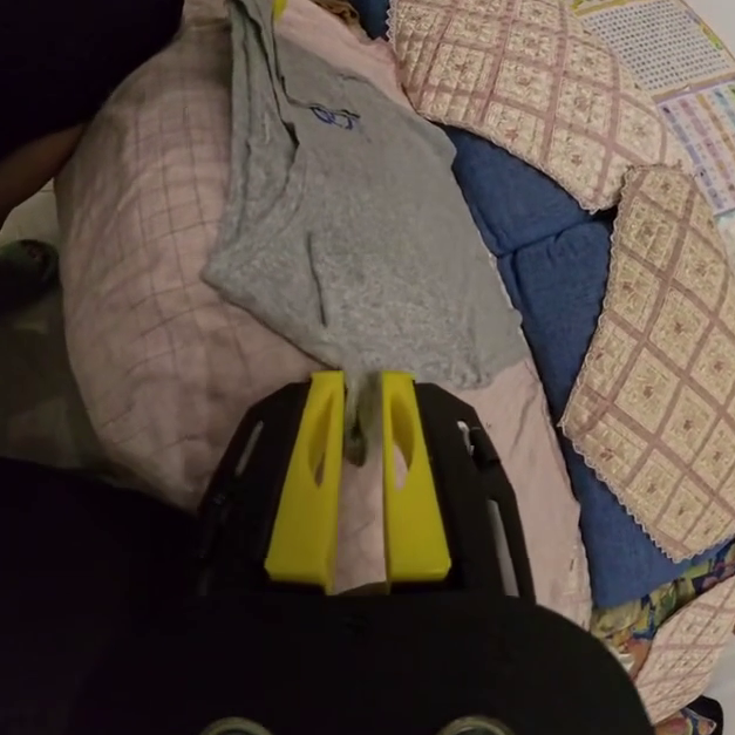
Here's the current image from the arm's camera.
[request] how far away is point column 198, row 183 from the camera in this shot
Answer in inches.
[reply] 8.4 inches.
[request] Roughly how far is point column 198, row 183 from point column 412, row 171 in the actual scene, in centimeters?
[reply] 39.7 centimeters.
